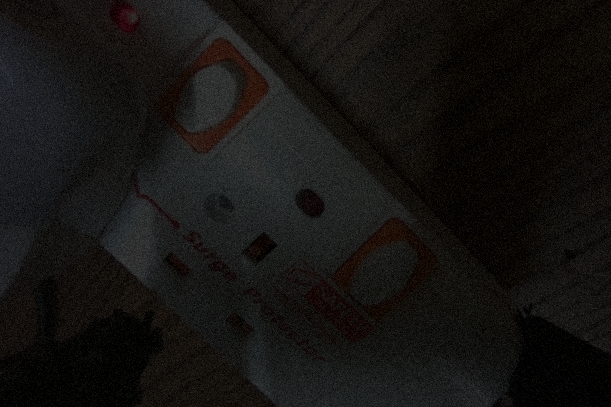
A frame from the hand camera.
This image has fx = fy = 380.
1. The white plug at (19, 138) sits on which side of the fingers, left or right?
The lateral correction needed for the white plug at (19, 138) is to the left.
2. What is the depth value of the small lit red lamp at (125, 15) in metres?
From the viewpoint of this photo, the small lit red lamp at (125, 15) is 0.079 m away.
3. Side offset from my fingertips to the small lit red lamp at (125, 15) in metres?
The TCP must translate sideways to align with the small lit red lamp at (125, 15), by 0.044 m to the left.
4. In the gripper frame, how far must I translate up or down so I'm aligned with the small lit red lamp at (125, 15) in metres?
In the eye-in-hand camera, the up/down gap between the gripper's aim and the small lit red lamp at (125, 15) is 0.072 m up.
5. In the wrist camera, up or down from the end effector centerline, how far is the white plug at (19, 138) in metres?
In the tool frame, the up-or-down offset from the tool line to the white plug at (19, 138) is 0.055 m up.
